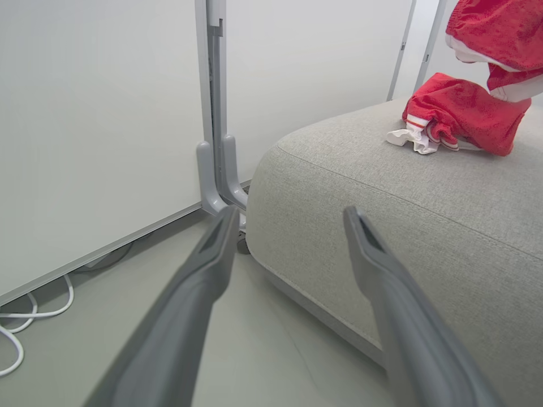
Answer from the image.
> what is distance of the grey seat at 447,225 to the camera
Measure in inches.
11.1 in
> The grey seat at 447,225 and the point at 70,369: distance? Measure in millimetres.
610 mm
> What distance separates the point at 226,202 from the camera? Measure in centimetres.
81.8 cm
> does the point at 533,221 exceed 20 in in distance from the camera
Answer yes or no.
no
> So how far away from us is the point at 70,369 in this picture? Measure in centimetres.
47.9 cm
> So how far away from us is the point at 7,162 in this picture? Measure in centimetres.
43.3 cm
